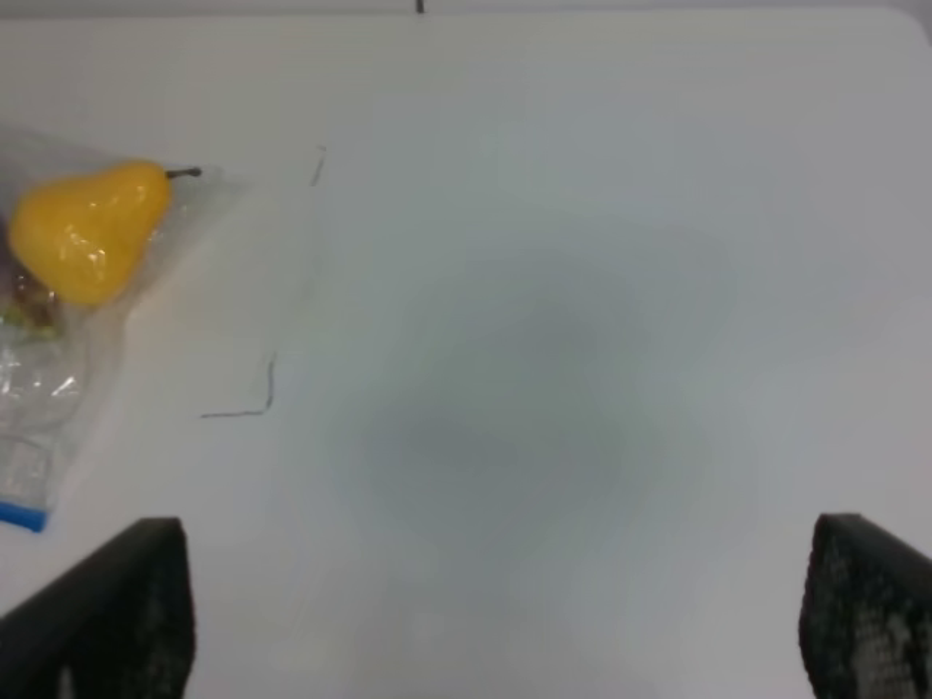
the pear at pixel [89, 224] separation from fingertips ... 17.4 inches
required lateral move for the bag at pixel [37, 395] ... left
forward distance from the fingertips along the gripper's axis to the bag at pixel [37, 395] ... 13.5 inches
